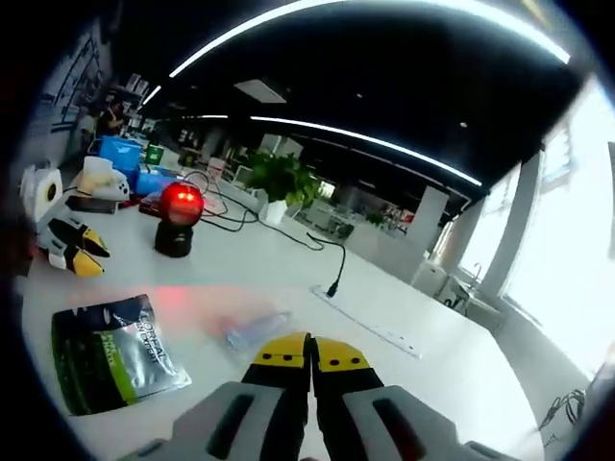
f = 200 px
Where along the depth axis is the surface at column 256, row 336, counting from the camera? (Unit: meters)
0.248 m

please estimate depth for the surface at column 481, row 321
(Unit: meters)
1.114 m

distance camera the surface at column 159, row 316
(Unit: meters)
0.183 m

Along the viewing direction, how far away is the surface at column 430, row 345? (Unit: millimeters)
399 mm

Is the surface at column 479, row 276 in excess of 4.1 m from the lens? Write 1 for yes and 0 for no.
0

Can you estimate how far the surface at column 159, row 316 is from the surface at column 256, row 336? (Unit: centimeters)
13.7 cm

